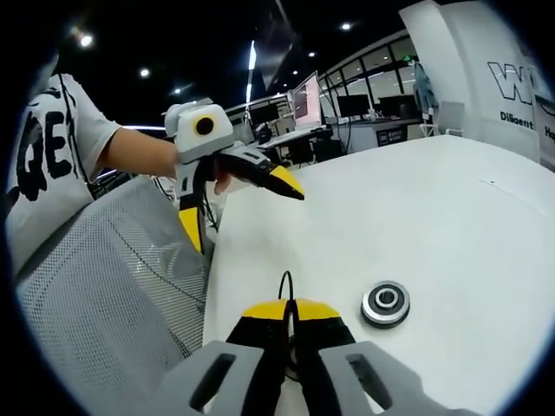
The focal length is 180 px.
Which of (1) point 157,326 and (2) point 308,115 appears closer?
(1) point 157,326

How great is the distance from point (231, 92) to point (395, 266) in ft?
16.485

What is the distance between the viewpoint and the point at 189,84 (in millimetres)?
2809

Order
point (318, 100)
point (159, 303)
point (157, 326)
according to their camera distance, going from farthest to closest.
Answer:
point (318, 100), point (159, 303), point (157, 326)

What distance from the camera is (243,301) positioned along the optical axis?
0.609 feet

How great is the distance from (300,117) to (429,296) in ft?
2.924

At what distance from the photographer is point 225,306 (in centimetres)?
18.3

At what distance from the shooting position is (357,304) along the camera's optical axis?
0.472 feet

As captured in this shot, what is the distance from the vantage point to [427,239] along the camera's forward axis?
0.176m

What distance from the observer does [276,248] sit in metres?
0.261

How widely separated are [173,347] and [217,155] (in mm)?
243

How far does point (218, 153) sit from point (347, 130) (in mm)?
2347

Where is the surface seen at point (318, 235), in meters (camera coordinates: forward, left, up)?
(0.261, -0.049, -0.032)

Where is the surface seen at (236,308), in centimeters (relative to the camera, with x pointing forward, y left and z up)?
(17.8, 5.3, -10.5)

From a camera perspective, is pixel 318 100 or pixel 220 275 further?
pixel 318 100

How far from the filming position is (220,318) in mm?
168

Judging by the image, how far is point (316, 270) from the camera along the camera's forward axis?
0.200 metres
